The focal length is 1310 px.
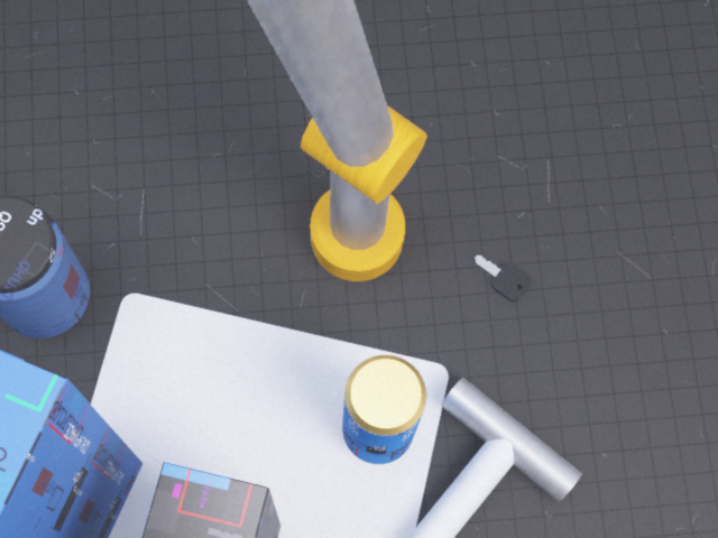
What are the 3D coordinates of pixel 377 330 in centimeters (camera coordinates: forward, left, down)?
(99.3, -1.4, 4.6)

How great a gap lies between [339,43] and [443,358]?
45.2 centimetres

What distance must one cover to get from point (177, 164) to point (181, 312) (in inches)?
4.73

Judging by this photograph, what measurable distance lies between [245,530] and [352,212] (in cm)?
25.0

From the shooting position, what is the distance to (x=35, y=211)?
87.6cm

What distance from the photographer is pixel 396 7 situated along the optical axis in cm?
107.3

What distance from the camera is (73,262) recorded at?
0.93m

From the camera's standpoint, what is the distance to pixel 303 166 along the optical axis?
3.380 feet

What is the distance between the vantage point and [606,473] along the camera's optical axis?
38.01 inches

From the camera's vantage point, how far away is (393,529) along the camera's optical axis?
0.95 m

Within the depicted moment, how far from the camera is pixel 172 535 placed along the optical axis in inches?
29.08

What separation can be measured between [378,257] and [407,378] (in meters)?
0.15

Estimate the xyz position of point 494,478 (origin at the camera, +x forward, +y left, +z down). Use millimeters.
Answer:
(940, -97, 150)

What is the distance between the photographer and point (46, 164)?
1026 millimetres

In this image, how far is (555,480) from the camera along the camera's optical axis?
937mm

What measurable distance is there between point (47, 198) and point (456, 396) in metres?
0.35

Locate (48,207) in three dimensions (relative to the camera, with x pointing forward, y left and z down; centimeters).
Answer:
(101.5, 24.0, -4.7)

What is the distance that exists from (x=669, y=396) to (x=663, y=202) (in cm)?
15.4
